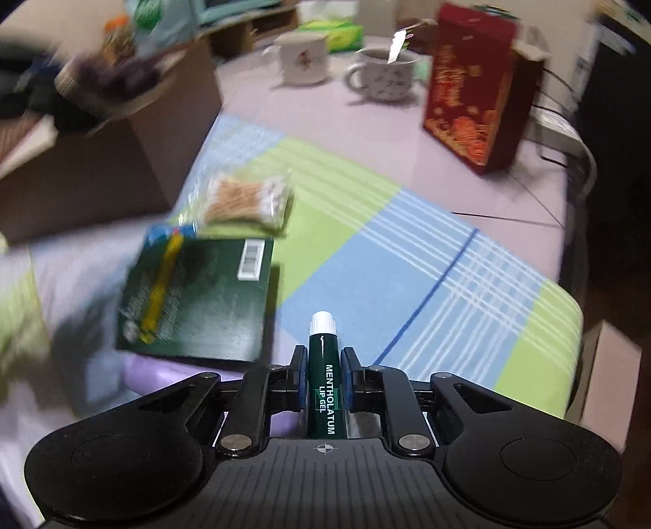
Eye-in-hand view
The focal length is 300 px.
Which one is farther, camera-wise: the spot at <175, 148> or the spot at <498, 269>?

spot at <175, 148>

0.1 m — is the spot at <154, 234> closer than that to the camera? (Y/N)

N

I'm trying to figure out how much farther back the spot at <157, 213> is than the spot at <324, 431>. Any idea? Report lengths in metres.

0.167

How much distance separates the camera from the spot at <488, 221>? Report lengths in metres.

0.247

